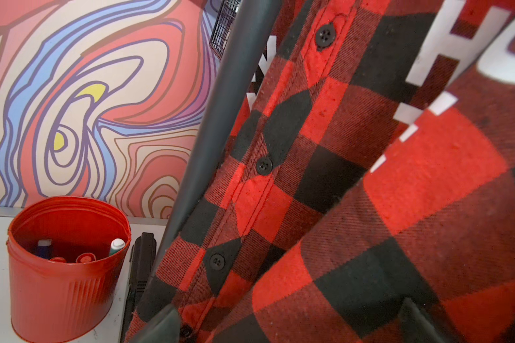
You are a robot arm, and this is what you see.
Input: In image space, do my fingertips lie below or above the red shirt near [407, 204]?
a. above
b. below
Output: b.
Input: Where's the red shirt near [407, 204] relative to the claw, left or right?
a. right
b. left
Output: a.
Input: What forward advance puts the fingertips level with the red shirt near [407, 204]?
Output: 0.5 inches
